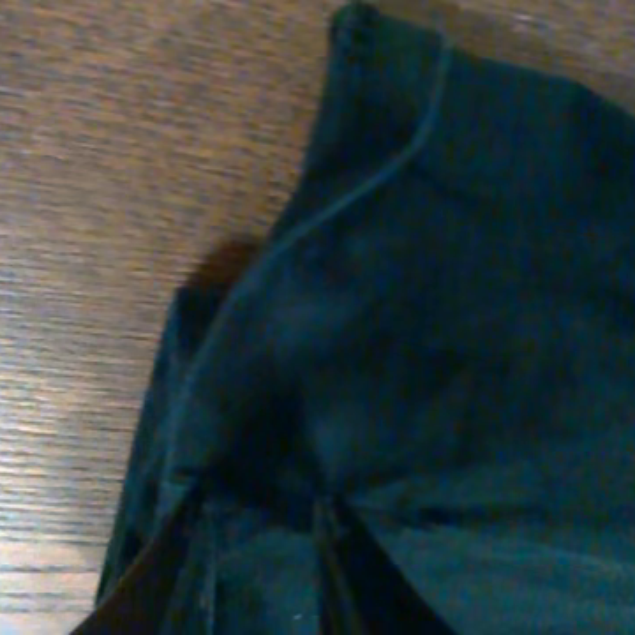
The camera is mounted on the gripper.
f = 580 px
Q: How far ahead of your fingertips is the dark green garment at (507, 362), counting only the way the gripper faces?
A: Still 2.9 centimeters.
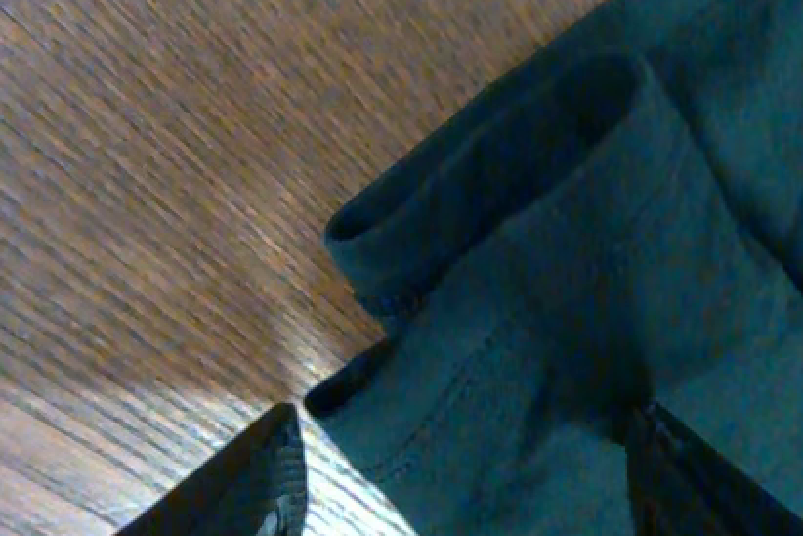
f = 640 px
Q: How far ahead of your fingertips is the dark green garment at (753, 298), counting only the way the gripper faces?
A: Still 1.9 centimeters.
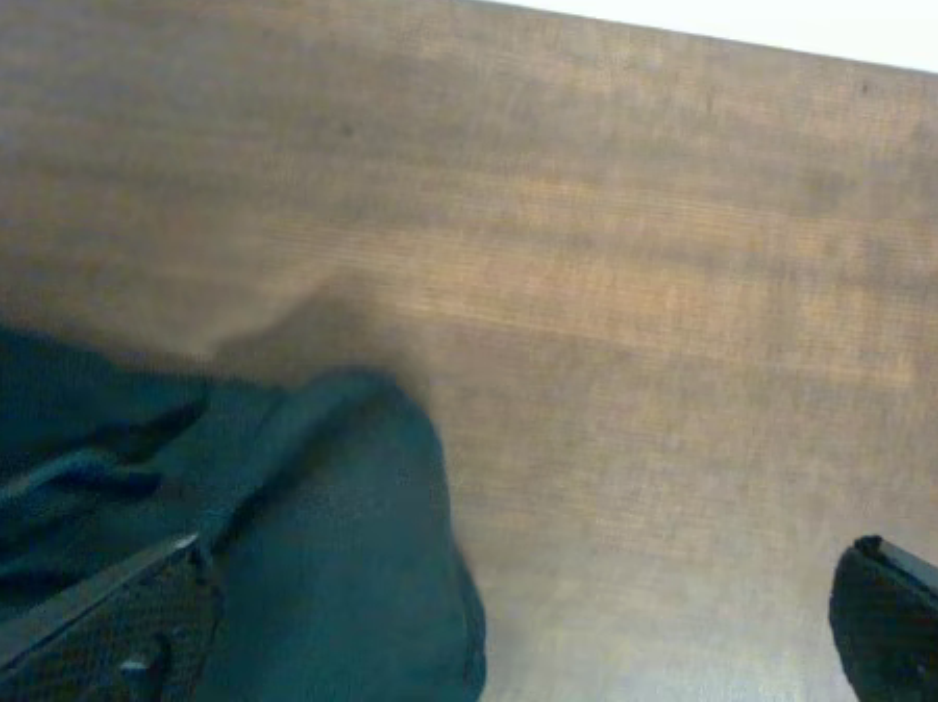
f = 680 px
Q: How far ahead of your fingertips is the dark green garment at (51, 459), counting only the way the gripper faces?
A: Still 12.6 centimeters.
